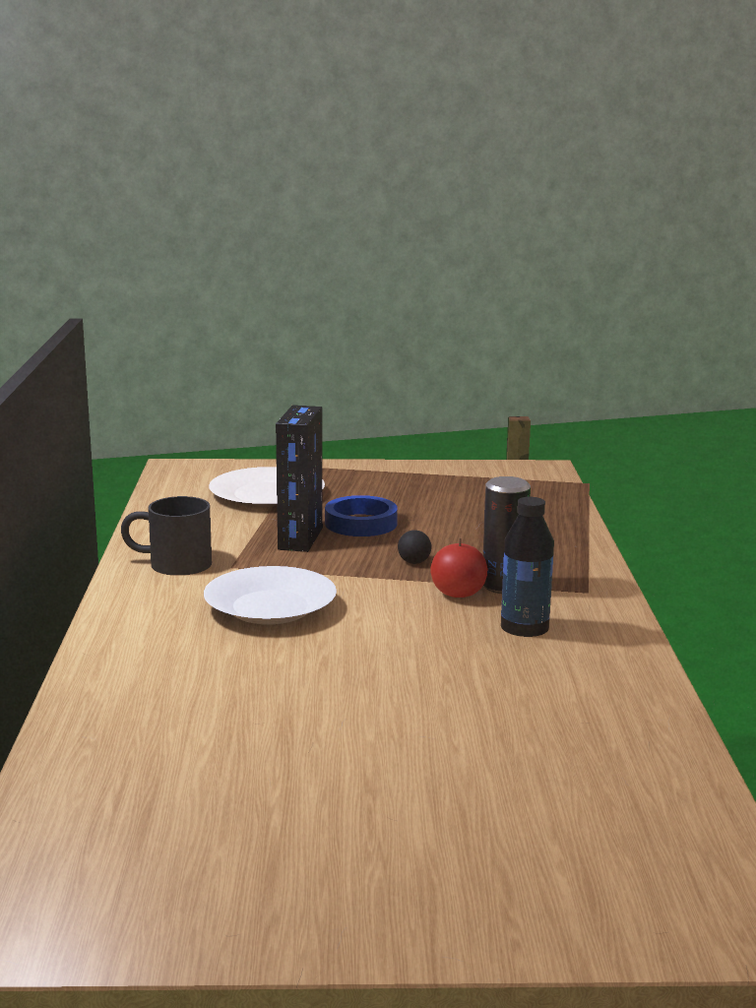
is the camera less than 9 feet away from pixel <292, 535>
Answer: Yes.
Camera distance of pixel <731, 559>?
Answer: About 12.7 feet.
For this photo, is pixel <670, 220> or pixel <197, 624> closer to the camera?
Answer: Pixel <197, 624>.
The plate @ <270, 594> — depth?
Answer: About 5.1 feet.
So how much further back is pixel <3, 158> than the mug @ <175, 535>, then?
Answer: About 8.9 feet.
